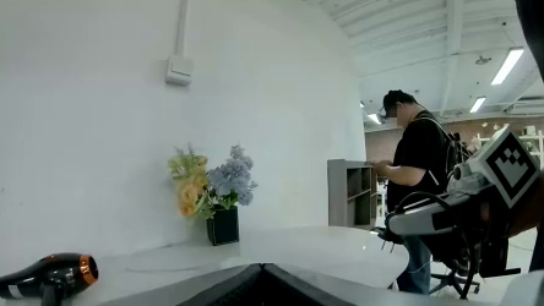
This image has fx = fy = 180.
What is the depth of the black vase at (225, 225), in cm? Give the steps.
Actual size ≈ 10.2 cm
Opposite edges: (207, 228), (238, 224)
Size in pixels = √((238 − 207)² + (228 − 224)²) = 31 px
Depth = focal length × actual size / size in pixels = 180 × 10.2 / 31 = 59.2 cm
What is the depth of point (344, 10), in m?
1.471
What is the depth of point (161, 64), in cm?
53.5
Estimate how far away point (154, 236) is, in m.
0.524
